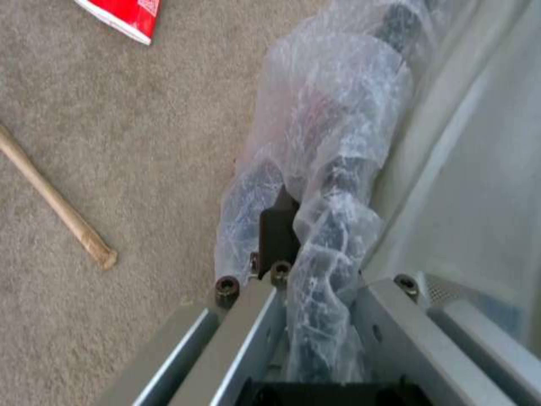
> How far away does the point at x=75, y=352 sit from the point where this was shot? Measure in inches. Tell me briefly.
The distance from the camera to the point at x=75, y=352 is 12.5in.
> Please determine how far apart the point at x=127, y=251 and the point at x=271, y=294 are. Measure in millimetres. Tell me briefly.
Measured in 3D, the distance from the point at x=127, y=251 to the point at x=271, y=294 is 306mm.
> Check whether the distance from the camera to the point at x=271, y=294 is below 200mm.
yes
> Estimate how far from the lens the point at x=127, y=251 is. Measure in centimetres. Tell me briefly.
From the lens, the point at x=127, y=251 is about 34.1cm away.
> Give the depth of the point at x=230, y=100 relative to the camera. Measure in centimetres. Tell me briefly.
The z-distance from the camera to the point at x=230, y=100 is 38.6cm.
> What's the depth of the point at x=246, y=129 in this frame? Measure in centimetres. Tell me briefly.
The distance between the lens and the point at x=246, y=129 is 38.1cm.
